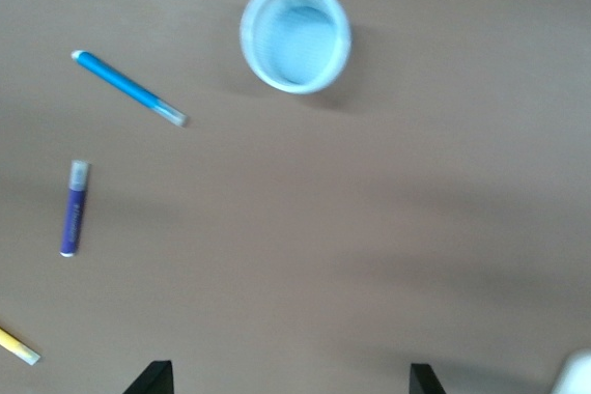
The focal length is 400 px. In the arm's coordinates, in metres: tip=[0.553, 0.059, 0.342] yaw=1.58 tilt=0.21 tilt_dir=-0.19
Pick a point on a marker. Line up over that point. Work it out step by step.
Marker: pixel (130, 89)
Spot straight below the gripper: (322, 187)
Offset right in the image ≈ -0.214 m
Offset up in the image ≈ 0.116 m
Image right, in the arm's axes = (cos(yaw), sin(yaw)) = (cos(1.58), sin(1.58)) = (-0.009, 1.000)
Image up, in the arm's axes = (-sin(yaw), cos(yaw)) = (-1.000, -0.009)
Move = offset right × image right + offset up × image up = -0.214 × (-0.009, 1.000) + 0.116 × (-1.000, -0.009) = (-0.114, -0.215) m
Target = tip + move = (0.553, 0.059) + (-0.114, -0.215) = (0.439, -0.156) m
Length of the move = √((-0.114)² + (-0.215)²) = 0.243 m
Lined up to begin with (within 0.02 m)? 0.243 ≥ 0.02, so no
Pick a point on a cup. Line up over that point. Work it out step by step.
Cup: pixel (296, 35)
Spot straight below the gripper: (322, 187)
Offset right in the image ≈ -0.025 m
Offset up in the image ≈ 0.167 m
Image right, in the arm's axes = (cos(yaw), sin(yaw)) = (cos(1.58), sin(1.58)) = (-0.009, 1.000)
Image up, in the arm's axes = (-sin(yaw), cos(yaw)) = (-1.000, -0.009)
Move = offset right × image right + offset up × image up = -0.025 × (-0.009, 1.000) + 0.167 × (-1.000, -0.009) = (-0.167, -0.027) m
Target = tip + move = (0.553, 0.059) + (-0.167, -0.027) = (0.386, 0.032) m
Length of the move = √((-0.167)² + (-0.027)²) = 0.169 m
Lined up to begin with (within 0.02 m)? 0.169 ≥ 0.02, so no
